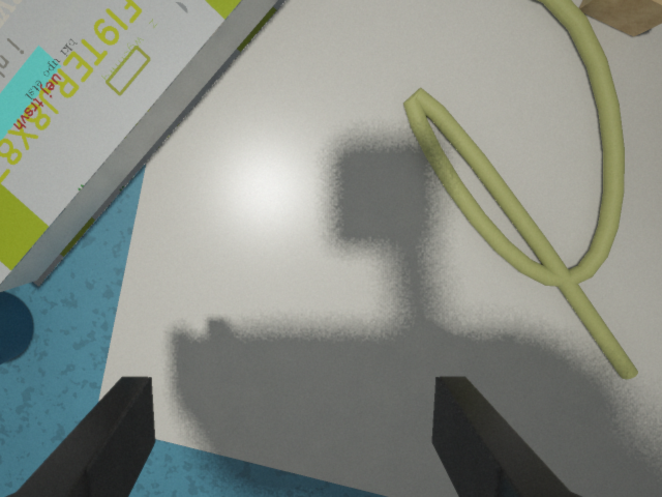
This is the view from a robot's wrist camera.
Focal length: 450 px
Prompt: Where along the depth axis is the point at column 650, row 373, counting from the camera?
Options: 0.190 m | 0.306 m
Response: 0.190 m

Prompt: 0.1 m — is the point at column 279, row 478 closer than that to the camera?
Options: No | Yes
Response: No

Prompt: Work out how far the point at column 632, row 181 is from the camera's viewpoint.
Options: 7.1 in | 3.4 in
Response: 7.1 in

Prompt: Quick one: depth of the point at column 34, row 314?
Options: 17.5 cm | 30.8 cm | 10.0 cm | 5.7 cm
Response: 17.5 cm

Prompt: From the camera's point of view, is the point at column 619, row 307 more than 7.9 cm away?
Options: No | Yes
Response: Yes

